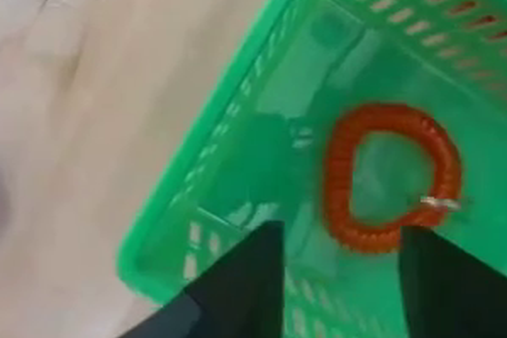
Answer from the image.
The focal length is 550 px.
Question: To move the orange keychain toward the frame edge it is already nearest, should the wrist yaw right or left?
Answer: left

Question: Which way should the camera pan to push the orange keychain out of the frame as quickly as possible: right or left?
Answer: left

